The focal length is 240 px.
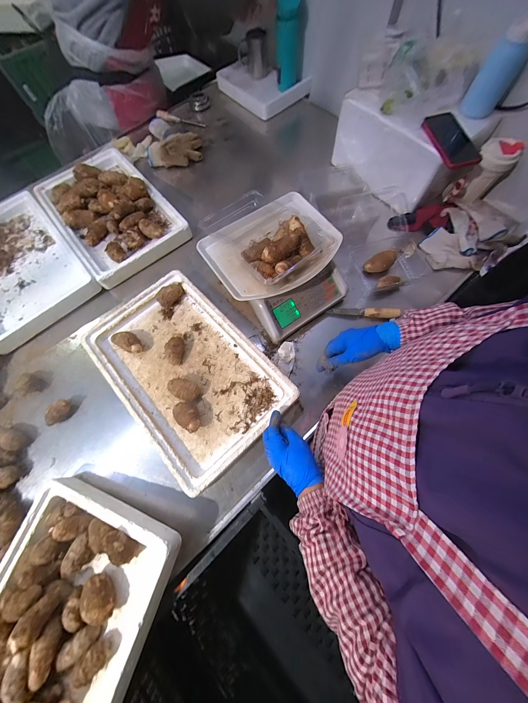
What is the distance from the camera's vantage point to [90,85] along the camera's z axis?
84.6cm

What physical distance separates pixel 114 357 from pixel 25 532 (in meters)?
0.368

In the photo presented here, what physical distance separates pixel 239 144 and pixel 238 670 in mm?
1647

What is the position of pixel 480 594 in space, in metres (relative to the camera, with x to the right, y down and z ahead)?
(0.124, 0.139, 0.139)

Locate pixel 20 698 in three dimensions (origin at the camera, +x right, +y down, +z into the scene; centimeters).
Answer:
(-35.5, 50.6, 35.4)

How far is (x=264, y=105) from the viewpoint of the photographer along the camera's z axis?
957mm

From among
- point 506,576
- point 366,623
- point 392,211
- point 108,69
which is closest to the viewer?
point 506,576

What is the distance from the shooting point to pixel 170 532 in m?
0.441

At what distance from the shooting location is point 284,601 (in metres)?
0.592

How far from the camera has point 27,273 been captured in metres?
0.715

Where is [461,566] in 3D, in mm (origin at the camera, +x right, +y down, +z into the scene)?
(122, 133, 150)

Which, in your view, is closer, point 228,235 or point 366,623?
point 366,623

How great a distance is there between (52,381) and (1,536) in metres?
0.318

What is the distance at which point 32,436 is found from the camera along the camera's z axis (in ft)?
1.872

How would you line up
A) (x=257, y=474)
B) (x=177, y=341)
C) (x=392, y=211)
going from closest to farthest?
(x=257, y=474), (x=177, y=341), (x=392, y=211)

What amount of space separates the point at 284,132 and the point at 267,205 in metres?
0.664

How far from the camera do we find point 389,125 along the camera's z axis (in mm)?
617

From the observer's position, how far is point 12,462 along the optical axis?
538 mm

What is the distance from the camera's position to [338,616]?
0.290 meters

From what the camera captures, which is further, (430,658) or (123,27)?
(123,27)

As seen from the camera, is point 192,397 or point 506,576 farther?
point 192,397

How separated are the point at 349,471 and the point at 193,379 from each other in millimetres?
409

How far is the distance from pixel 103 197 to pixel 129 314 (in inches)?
16.57
